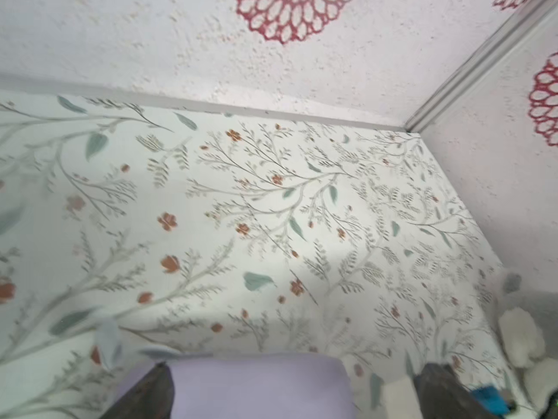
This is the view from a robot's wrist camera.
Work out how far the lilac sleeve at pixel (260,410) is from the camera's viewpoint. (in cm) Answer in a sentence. It's roughly 20.3 centimeters from the lens.
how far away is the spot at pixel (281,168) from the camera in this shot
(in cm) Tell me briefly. Looks like 37.5 centimeters.
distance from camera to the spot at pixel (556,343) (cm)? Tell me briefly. Around 36.7 centimeters.
